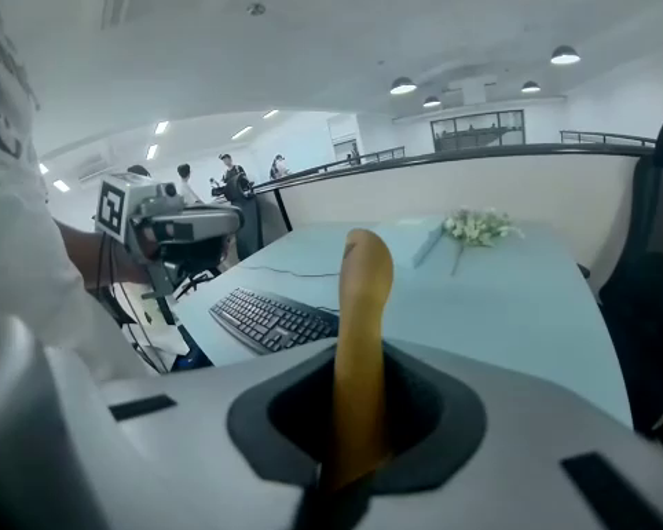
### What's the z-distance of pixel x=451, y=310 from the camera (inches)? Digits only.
15.1

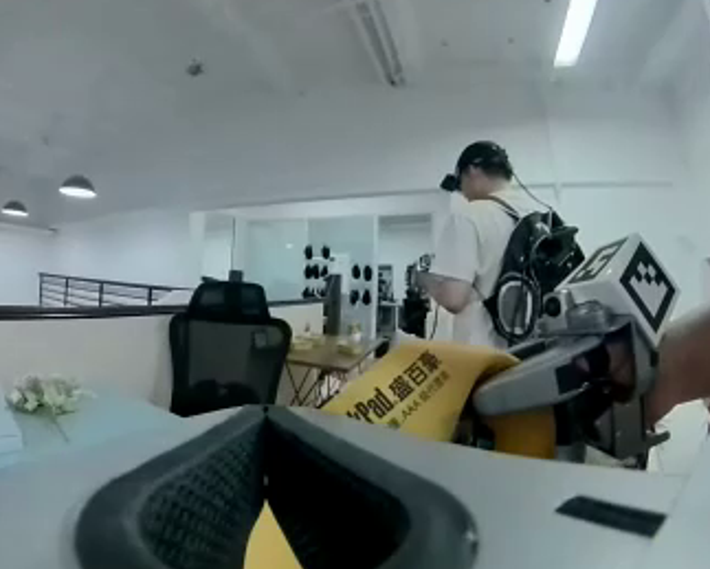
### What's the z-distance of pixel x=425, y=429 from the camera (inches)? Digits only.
9.0

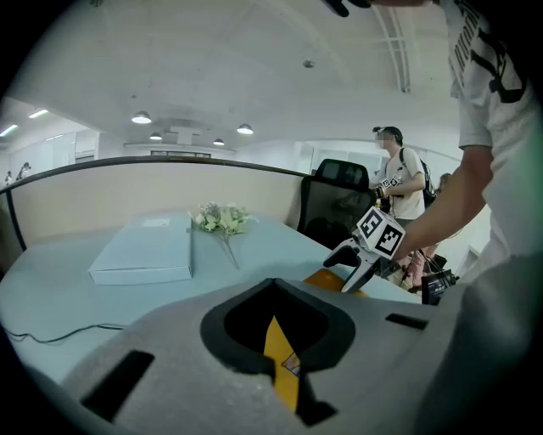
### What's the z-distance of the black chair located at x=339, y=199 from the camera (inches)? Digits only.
32.2

